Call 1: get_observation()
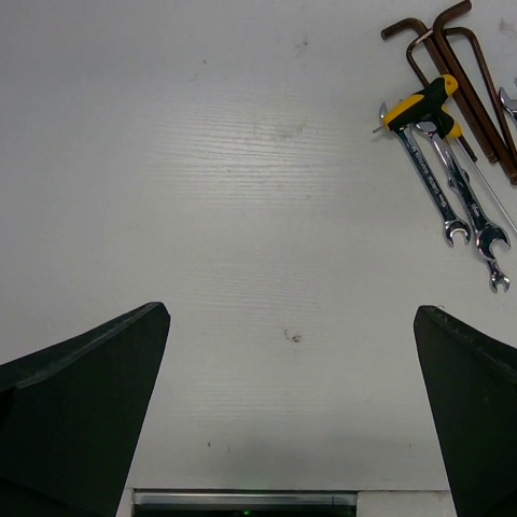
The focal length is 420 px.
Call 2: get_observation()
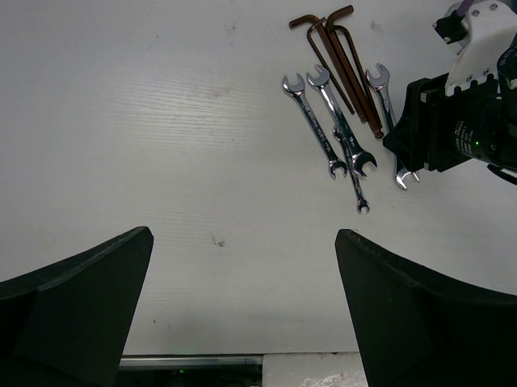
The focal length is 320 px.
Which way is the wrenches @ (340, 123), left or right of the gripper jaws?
right
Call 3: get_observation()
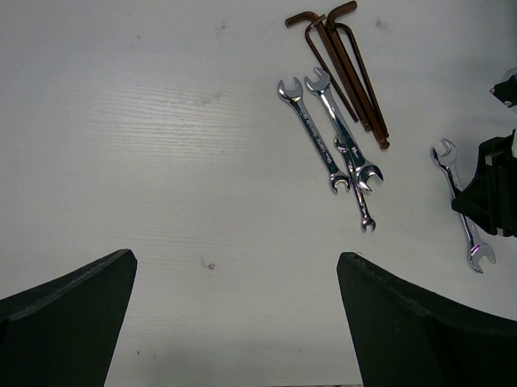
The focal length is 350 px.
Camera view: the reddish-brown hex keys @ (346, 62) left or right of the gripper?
right
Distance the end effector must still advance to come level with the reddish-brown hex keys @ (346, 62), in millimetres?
roughly 312 millimeters
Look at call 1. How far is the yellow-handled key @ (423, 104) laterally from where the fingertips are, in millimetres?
108 millimeters right
